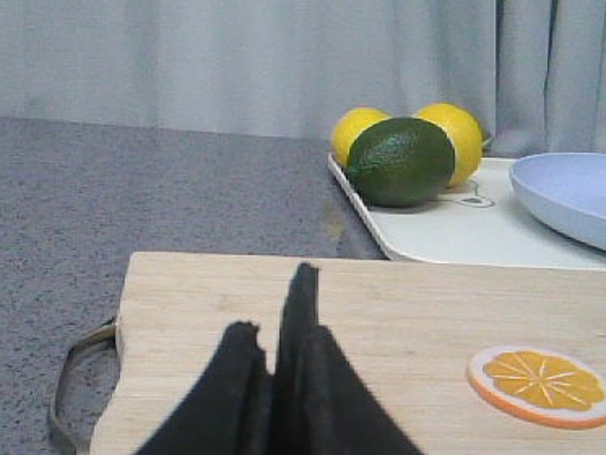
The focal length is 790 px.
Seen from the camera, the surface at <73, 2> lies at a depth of 716 mm.
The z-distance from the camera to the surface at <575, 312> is 399 mm.
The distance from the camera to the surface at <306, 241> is 506 mm.
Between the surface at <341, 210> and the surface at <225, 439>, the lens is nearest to the surface at <225, 439>.
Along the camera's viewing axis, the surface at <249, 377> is 105 mm out.
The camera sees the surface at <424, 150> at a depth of 559 mm.
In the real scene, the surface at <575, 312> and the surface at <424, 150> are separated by 193 mm, point to point.
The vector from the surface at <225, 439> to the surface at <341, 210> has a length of 493 mm.
